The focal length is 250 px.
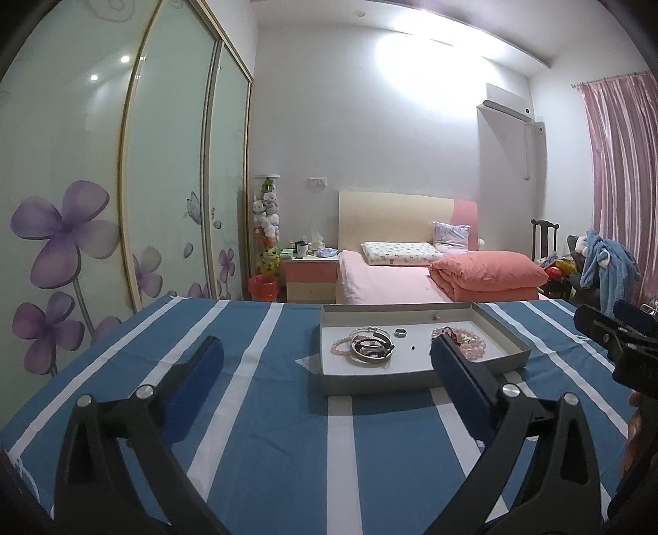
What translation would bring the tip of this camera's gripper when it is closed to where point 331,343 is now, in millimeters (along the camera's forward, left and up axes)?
(274, -5, -88)

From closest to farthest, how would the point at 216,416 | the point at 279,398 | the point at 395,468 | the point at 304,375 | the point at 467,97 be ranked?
the point at 395,468, the point at 216,416, the point at 279,398, the point at 304,375, the point at 467,97

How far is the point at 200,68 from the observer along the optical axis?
42.09 inches

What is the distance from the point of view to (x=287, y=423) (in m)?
0.238

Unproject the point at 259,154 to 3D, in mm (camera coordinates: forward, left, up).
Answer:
(2221, 667, 1099)

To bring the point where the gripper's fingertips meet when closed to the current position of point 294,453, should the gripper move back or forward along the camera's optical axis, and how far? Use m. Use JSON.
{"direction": "forward", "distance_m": 0.068}

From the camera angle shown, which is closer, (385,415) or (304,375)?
(385,415)

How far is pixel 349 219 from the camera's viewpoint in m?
2.333

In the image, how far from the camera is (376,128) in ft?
7.167

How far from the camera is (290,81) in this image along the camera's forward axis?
6.664 ft

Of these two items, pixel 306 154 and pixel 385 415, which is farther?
pixel 306 154

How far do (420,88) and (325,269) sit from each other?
7.090 ft

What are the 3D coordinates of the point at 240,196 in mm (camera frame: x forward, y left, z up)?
(2172, 812, 661)

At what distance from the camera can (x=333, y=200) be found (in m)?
2.357

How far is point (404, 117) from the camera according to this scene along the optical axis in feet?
7.057

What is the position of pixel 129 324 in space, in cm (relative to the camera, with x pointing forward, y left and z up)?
(40.3, 42.0, -11.8)

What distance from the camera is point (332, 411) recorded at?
0.852ft

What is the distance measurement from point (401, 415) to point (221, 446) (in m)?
0.200

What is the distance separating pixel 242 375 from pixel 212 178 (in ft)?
5.274

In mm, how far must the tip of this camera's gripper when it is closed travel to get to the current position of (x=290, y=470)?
164

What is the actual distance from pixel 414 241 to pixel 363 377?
2271 millimetres

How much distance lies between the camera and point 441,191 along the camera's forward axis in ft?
7.683

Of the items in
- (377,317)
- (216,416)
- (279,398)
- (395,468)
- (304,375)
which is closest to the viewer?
(395,468)

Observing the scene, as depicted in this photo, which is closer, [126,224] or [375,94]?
[126,224]

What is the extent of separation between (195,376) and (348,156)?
96.76 inches

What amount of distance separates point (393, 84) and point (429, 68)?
54.5cm

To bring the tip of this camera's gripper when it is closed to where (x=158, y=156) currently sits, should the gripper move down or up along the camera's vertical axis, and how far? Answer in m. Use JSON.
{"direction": "up", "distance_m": 0.565}
